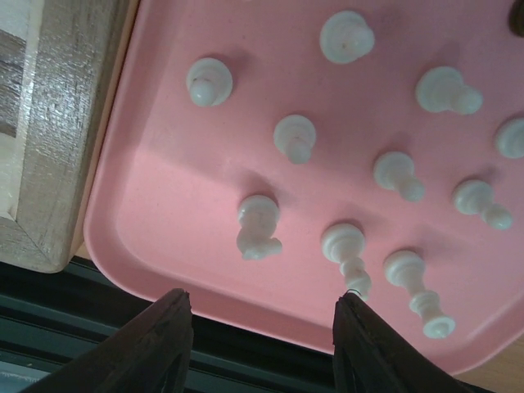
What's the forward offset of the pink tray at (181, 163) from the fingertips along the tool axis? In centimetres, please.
~4.9 cm
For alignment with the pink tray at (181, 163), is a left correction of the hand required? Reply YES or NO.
YES
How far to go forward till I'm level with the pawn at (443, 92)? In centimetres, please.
~4.6 cm
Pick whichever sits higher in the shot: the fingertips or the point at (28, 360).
the fingertips
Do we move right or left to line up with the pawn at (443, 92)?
right
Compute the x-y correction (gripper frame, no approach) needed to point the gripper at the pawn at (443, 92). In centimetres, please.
right: 6.2 cm / up: 5.6 cm
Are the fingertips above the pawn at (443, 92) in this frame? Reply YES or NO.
NO
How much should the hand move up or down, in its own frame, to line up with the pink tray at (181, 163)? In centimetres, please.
up: 2.8 cm
